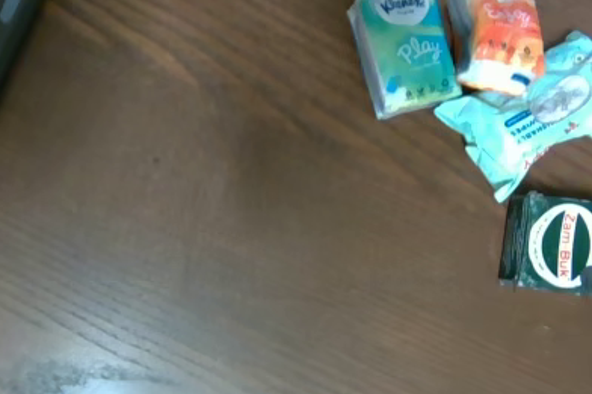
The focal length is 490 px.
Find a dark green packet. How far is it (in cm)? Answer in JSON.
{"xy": [556, 227], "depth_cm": 32.2}
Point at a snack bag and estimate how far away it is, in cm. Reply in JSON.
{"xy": [496, 21], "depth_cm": 28.8}
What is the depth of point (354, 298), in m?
0.331
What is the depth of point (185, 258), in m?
0.316
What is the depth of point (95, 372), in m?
0.312
